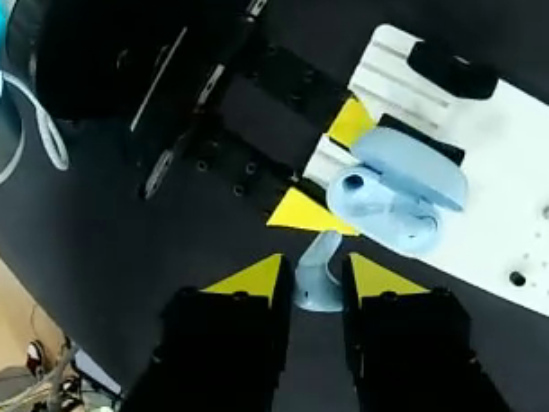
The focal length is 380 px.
- whether point (508, 76) is farther from the viewer than point (229, 144)
- yes
- Distance, point (449, 232) to point (508, 76)? Report lengths in mm.
- 138 millimetres
- Measure how far point (29, 312) and point (101, 238) are from each other. Report lengths in mm.
- 1540 millimetres
- Between point (101, 238) and point (29, 312), which is nearer the lens?
- point (101, 238)
- Is point (387, 40) more than 400 millimetres from where the picture was taken?
- no
- Could you estimate how far point (449, 232) is from the camera? Report lengths in mm.
- 276 millimetres
